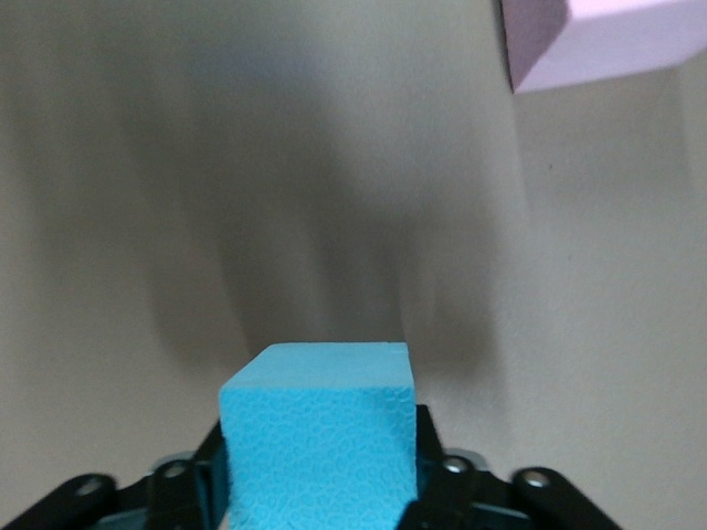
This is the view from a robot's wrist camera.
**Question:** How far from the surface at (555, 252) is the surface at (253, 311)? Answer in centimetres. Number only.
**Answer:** 12.9

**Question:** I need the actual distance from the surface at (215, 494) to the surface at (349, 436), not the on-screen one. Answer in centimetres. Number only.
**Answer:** 4.1

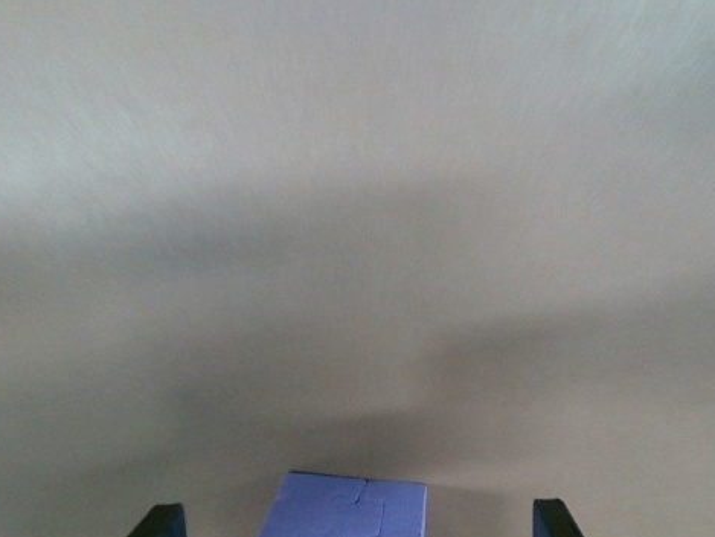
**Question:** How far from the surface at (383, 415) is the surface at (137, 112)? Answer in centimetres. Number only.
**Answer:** 15.3

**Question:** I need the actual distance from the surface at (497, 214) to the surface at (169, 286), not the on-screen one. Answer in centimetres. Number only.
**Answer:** 13.5

